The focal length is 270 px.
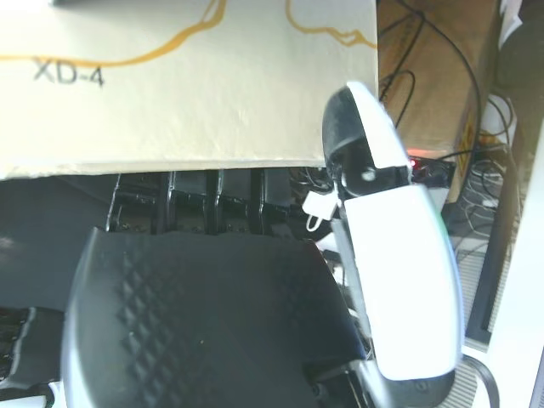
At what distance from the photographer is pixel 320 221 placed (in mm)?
700
